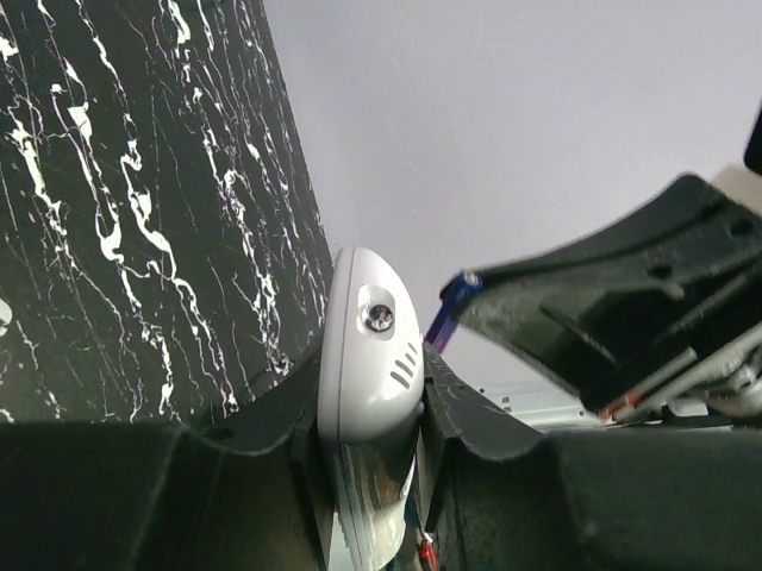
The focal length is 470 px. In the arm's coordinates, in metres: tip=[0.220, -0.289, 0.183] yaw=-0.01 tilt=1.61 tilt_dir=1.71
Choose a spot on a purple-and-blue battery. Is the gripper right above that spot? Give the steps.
Purple-and-blue battery: pixel (467, 284)
Where the gripper would land: left of the picture
Gap right in the picture ≈ 0.015 m
Gap up in the picture ≈ 0.039 m
Picture right, in the arm's axes = (cos(yaw), sin(yaw)) = (cos(-0.01), sin(-0.01)) = (1.000, -0.010)
Picture up, in the arm's axes = (-sin(yaw), cos(yaw)) = (0.010, 1.000)
Move = gap right · picture right + gap up · picture up = 0.015 · (1.000, -0.010) + 0.039 · (0.010, 1.000) = (0.015, 0.039) m
Target = tip + move = (0.220, -0.289) + (0.015, 0.039) = (0.235, -0.250) m
Length of the move = √(0.015² + 0.039²) = 0.042 m
Lined up (within 0.02 m)? 0.042 ≥ 0.02, so no
